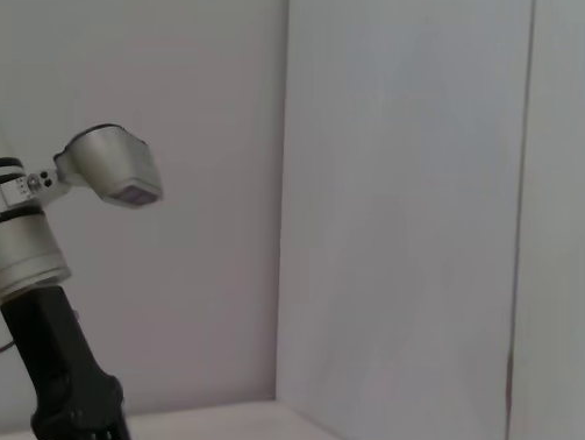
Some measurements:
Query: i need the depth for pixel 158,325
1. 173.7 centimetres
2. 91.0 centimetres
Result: 2. 91.0 centimetres
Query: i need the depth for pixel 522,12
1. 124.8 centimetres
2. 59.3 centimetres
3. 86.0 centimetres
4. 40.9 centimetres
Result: 2. 59.3 centimetres
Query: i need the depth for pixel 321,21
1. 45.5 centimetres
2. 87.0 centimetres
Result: 2. 87.0 centimetres
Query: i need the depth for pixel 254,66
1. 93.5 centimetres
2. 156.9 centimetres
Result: 1. 93.5 centimetres
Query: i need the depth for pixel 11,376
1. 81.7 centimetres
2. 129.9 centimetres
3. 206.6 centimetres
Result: 1. 81.7 centimetres
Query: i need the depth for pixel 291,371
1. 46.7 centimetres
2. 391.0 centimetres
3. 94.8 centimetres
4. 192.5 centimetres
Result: 3. 94.8 centimetres
